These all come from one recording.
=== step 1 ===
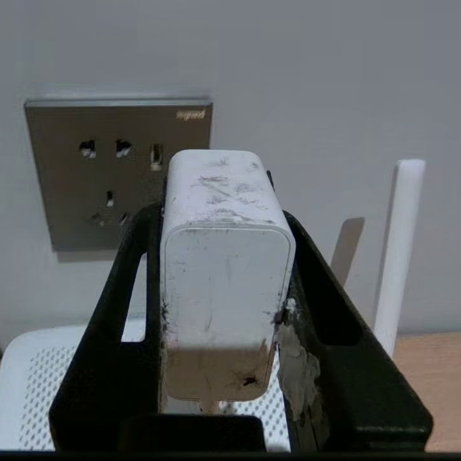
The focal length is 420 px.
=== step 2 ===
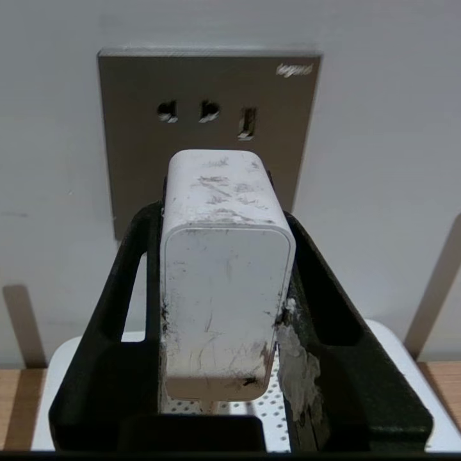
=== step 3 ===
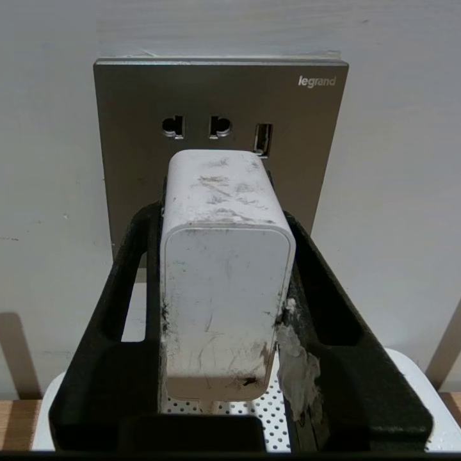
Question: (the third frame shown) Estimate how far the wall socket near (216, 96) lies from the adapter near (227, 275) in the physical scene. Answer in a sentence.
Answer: It comes to 8.3 centimeters.

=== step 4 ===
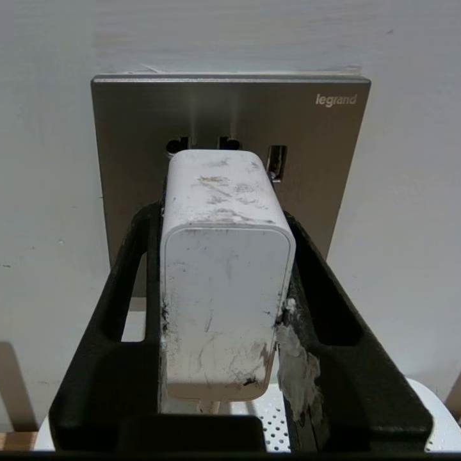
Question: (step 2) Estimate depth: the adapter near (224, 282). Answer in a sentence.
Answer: The adapter near (224, 282) sits about 9.5 centimeters away.

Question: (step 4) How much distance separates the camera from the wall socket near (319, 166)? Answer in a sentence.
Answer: The camera is 15.1 centimeters from the wall socket near (319, 166).

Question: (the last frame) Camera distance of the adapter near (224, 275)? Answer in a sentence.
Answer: It's about 9.6 centimeters away.

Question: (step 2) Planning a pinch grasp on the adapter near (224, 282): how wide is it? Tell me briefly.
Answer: Looks like 3.0 centimeters.

